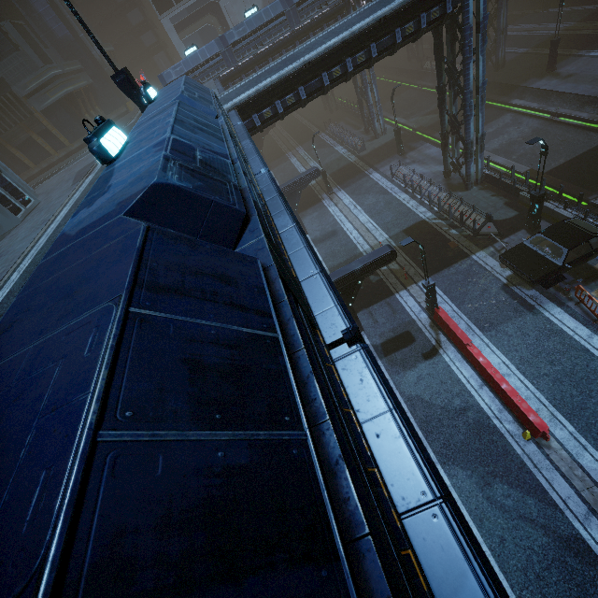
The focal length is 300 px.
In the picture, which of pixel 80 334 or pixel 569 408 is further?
pixel 569 408

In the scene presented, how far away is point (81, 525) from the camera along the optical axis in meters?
0.85

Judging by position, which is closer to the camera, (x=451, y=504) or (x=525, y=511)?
(x=451, y=504)

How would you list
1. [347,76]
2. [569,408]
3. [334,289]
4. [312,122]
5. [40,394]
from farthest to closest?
1. [312,122]
2. [347,76]
3. [569,408]
4. [334,289]
5. [40,394]

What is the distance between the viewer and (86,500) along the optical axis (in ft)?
2.93

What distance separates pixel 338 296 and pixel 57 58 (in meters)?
49.4

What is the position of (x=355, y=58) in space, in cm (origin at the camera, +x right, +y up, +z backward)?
(282, 1200, -1491)

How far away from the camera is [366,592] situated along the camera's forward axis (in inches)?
43.4

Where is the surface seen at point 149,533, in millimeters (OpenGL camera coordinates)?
(-454, -709, -905)

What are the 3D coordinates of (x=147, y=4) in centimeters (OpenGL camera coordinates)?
(-3361, 6526, -6619)

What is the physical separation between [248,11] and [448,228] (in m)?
24.0

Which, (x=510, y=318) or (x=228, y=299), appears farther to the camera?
(x=510, y=318)

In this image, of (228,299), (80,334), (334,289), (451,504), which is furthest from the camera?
(334,289)

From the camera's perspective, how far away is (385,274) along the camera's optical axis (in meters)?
20.0

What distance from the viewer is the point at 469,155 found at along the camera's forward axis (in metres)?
19.9

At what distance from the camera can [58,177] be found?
24938 mm

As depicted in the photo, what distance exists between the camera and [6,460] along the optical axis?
110 centimetres

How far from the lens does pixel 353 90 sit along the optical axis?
49.9 meters

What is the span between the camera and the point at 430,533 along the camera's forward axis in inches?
84.0

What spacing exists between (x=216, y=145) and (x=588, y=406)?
51.3 feet

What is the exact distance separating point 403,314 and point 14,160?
43279 mm

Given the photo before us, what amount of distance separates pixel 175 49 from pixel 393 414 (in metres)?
97.4

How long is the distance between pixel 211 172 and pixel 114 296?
2.74 metres
